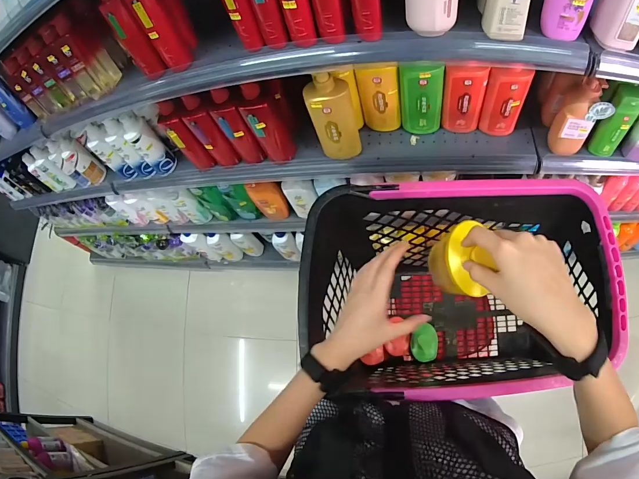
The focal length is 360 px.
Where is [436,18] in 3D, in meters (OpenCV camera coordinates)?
(0.143, -0.306, 0.401)

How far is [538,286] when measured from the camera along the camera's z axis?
0.864 feet

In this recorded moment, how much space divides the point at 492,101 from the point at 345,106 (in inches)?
11.94

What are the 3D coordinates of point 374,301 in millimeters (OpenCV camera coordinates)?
(65, 76, 427)

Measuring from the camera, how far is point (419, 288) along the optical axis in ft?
3.18

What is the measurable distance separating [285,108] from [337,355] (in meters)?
0.56

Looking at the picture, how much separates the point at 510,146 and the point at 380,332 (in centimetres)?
55.9

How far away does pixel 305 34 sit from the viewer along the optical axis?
0.47 m

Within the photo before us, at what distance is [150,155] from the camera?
852mm

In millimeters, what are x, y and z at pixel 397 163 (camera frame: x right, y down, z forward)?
(177, -178, 800)

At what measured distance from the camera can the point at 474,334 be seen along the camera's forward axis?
2.923 ft

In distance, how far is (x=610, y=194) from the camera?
31.09 inches

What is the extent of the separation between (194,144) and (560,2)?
0.79 metres

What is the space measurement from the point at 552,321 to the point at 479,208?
407mm

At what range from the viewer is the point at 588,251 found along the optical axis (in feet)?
1.83

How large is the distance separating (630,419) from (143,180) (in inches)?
46.02

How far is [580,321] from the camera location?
0.803 feet

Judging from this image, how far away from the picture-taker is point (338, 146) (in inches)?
28.82
